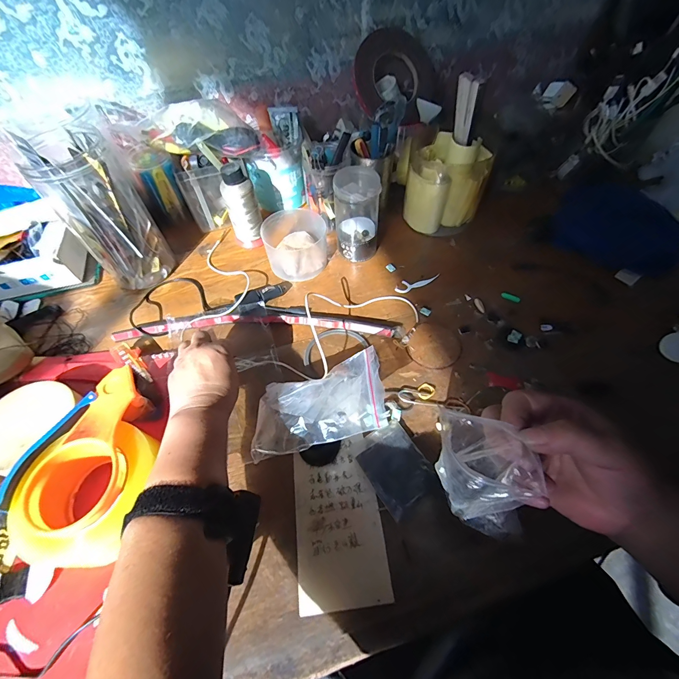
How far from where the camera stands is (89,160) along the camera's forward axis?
39.4cm

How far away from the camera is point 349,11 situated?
1.655 feet

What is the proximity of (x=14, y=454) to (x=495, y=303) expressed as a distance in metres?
0.588

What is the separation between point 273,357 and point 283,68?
0.461 metres

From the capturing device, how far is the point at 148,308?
1.648 feet

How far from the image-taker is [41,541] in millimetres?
274

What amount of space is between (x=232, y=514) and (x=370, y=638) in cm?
15.3

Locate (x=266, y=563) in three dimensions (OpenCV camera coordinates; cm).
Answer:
(-6.7, 20.6, 31.0)

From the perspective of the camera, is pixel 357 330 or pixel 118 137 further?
pixel 118 137

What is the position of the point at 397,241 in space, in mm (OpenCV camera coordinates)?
(98, -166, 567)

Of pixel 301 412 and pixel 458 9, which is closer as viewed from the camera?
pixel 301 412

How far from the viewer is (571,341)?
43.5cm

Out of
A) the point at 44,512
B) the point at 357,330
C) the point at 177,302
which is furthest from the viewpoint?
the point at 177,302

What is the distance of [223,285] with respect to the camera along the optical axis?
1.721 ft

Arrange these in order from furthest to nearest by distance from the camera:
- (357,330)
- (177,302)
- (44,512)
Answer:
(177,302) > (357,330) > (44,512)

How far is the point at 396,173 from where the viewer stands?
0.605 m

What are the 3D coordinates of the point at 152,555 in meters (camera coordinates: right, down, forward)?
(-0.115, 0.132, 0.207)

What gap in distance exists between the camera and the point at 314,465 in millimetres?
361

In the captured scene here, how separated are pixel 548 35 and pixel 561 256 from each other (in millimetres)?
441

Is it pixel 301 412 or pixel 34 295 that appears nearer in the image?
pixel 301 412

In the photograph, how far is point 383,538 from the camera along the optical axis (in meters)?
0.316

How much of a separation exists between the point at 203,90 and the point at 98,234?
0.911 ft

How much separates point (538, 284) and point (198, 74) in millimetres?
592
